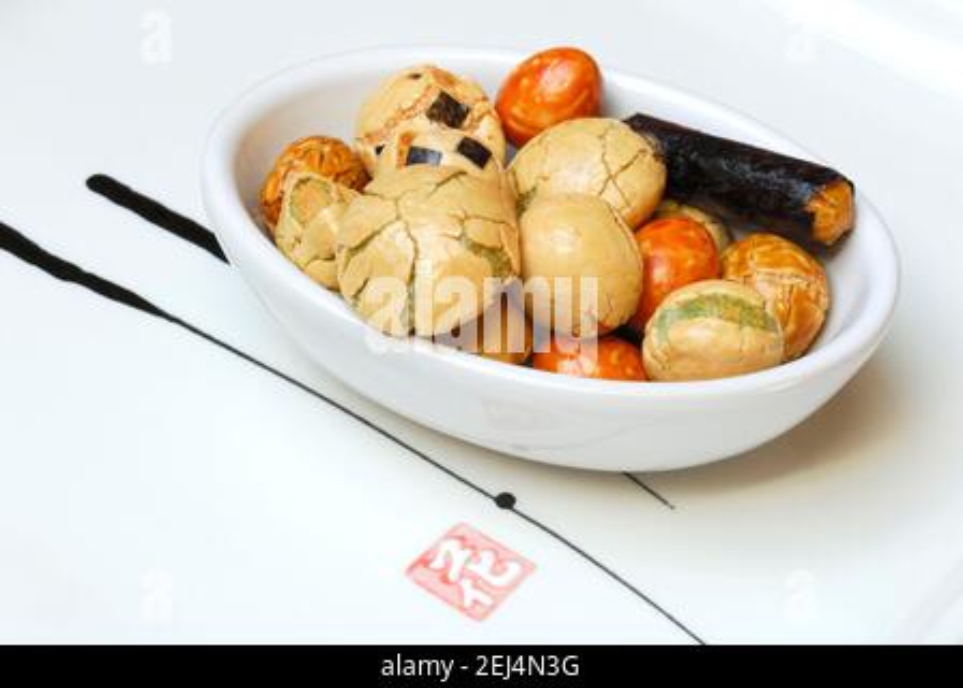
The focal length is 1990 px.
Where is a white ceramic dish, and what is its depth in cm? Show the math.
Pixel: (525, 390)
Endpoints: (203, 183), (828, 396)
Size in the image = sqrt((828 - 203)^2 + (396 - 183)^2) = 660 px
Actual size ≈ 11.1 cm
Depth = focal length * actual size / size in the image = 1990 * 11.1 / 660 = 33.5 cm
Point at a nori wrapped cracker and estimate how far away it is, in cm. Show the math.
Pixel: (753, 183)
Endpoints: (626, 123), (852, 222)
Size in the image = sqrt((852 - 626)^2 + (222 - 123)^2) = 247 px
Actual size ≈ 4.6 cm
Depth = focal length * actual size / size in the image = 1990 * 4.6 / 247 = 37.1 cm
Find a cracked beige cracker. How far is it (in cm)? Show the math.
Pixel: (426, 250)
Endpoints: (342, 289), (512, 209)
Size in the image = sqrt((512 - 342)^2 + (289 - 209)^2) = 188 px
Actual size ≈ 3.1 cm
Depth = focal length * actual size / size in the image = 1990 * 3.1 / 188 = 32.8 cm
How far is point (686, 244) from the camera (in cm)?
35.3
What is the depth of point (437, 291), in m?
0.325
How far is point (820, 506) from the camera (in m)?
0.353
